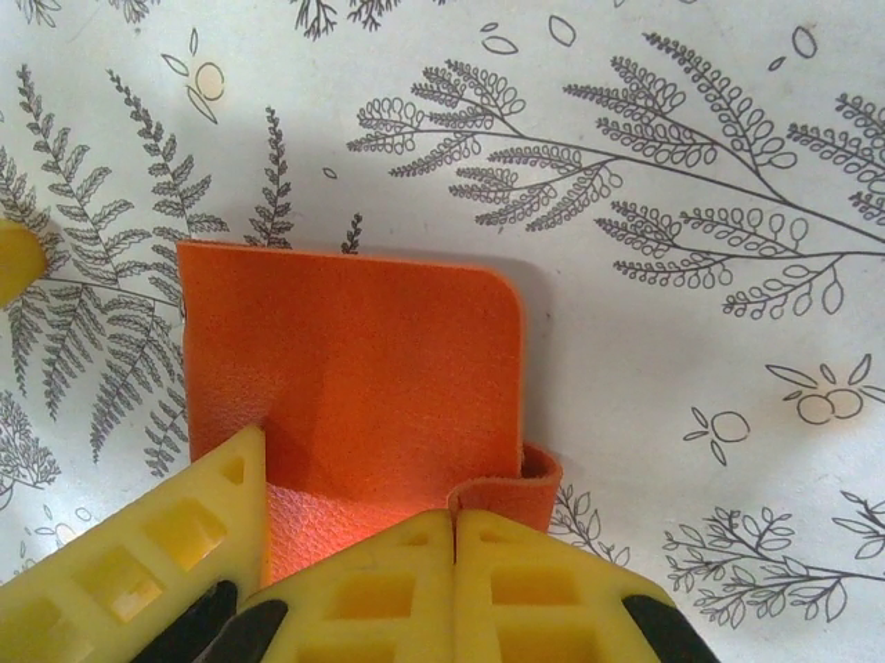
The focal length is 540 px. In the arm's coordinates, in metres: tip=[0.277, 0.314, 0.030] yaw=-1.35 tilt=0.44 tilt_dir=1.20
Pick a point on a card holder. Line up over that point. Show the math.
Card holder: at (360, 359)
Going straight down, the gripper lands at: (485, 489)
Error right in the image ≈ -0.022 m
Error up in the image ≈ 0.029 m
Image right, in the arm's axes = (cos(yaw), sin(yaw)) = (cos(-1.35), sin(-1.35)) = (0.219, -0.976)
Image up, in the arm's axes = (-sin(yaw), cos(yaw)) = (0.976, 0.219)
Move = error right × image right + error up × image up = -0.022 × (0.219, -0.976) + 0.029 × (0.976, 0.219) = (0.023, 0.028) m
Target = tip + move = (0.277, 0.314) + (0.023, 0.028) = (0.300, 0.342) m
Length of the move = √(0.023² + 0.028²) = 0.036 m
Already lined up (within 0.02 m)? 0.036 ≥ 0.02, so no
